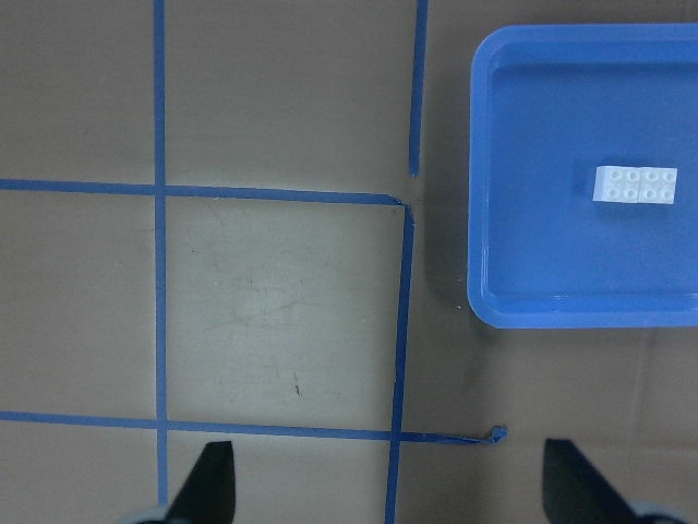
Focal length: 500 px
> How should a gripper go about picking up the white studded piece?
Come straight down from above and close gently on its opposite sides, keeping the fingers clear of the container's walls.
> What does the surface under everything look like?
It is a flat, plain greyish-brown surface marked into a grid with strips of blue tape.
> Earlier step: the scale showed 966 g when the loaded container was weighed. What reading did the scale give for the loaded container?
966 g
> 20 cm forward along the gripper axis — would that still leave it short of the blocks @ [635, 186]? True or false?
true
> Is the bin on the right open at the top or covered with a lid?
It is open at the top, with no lid on it.
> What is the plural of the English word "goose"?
Geese
